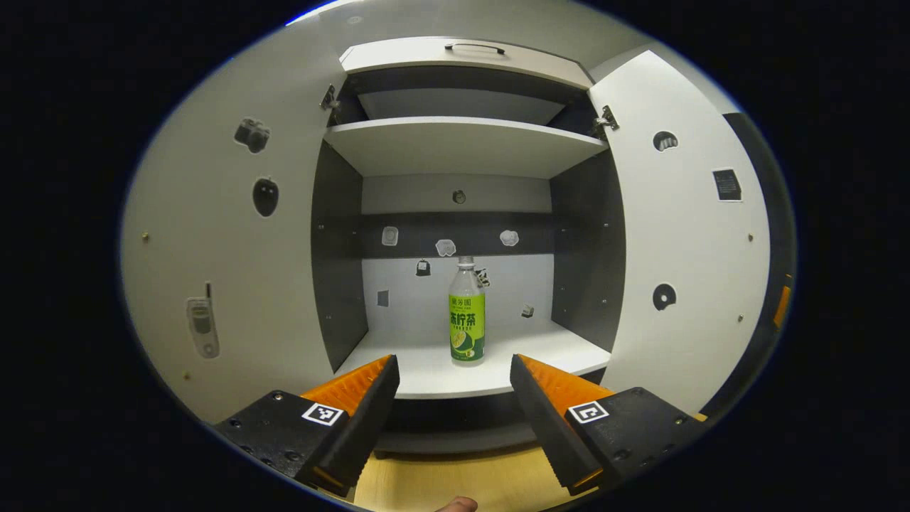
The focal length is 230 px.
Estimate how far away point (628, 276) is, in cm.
28.1
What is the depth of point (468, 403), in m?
0.451
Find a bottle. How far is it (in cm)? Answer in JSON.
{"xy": [466, 290], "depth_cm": 34.2}
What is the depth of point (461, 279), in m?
0.351
